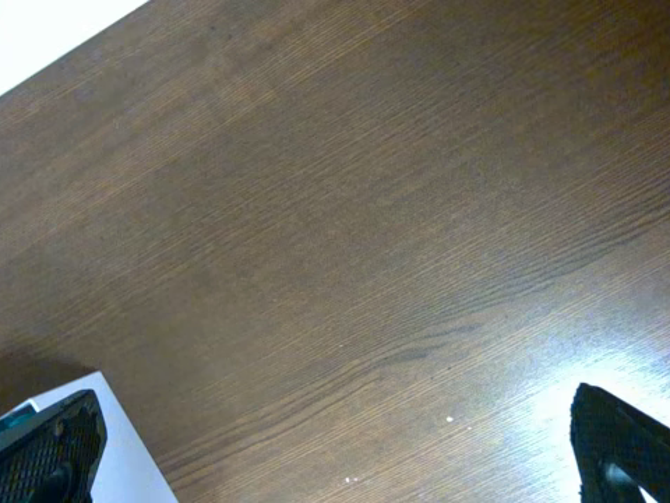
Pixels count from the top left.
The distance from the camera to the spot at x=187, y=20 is 43 cm.
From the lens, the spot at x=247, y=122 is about 42 cm away.
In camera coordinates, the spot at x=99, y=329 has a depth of 42 cm.
